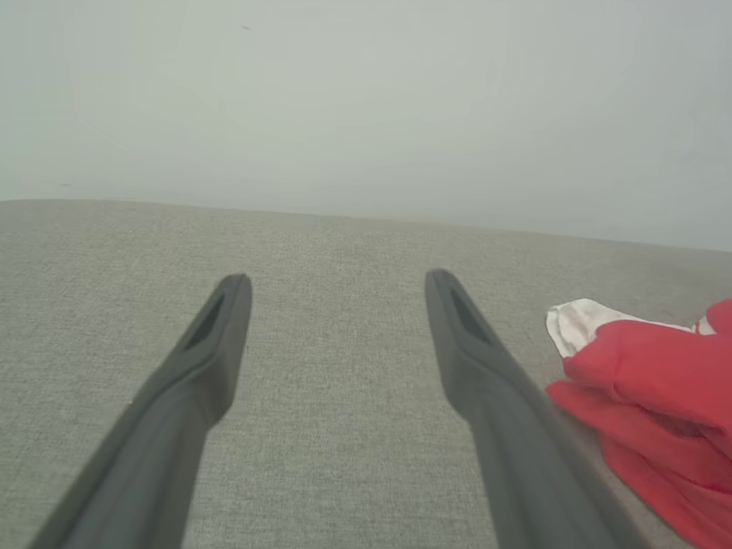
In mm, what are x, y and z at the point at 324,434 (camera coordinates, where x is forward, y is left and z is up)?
(237, 22, -85)

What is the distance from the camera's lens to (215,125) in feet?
1.921

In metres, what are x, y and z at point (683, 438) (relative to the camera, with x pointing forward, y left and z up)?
(0.204, -0.146, -0.076)

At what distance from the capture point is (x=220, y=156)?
0.609 meters

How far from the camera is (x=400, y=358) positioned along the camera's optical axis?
28.9 cm

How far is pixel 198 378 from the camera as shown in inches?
2.99

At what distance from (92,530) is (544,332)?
32.1 centimetres

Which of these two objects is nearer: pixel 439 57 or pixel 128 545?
pixel 128 545

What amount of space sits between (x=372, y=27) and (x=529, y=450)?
0.571 m

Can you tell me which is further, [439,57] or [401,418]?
[439,57]

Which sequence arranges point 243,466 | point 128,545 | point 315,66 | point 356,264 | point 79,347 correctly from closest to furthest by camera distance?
1. point 128,545
2. point 243,466
3. point 79,347
4. point 356,264
5. point 315,66

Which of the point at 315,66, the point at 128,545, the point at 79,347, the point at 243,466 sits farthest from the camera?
the point at 315,66

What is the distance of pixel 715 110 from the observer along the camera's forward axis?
605 mm

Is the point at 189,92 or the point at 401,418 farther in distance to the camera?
the point at 189,92

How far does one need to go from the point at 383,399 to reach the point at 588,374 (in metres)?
0.111

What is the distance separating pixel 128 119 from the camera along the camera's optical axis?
1.887ft

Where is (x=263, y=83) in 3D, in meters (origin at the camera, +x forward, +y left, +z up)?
(0.558, 0.134, 0.250)

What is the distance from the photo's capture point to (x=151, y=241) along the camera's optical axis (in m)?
0.382

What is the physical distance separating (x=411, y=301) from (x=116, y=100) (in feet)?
1.625

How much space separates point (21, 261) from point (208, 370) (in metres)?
0.360

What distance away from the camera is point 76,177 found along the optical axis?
61.8 cm

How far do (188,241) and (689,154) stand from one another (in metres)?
0.703

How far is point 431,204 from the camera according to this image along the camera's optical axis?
66.6cm
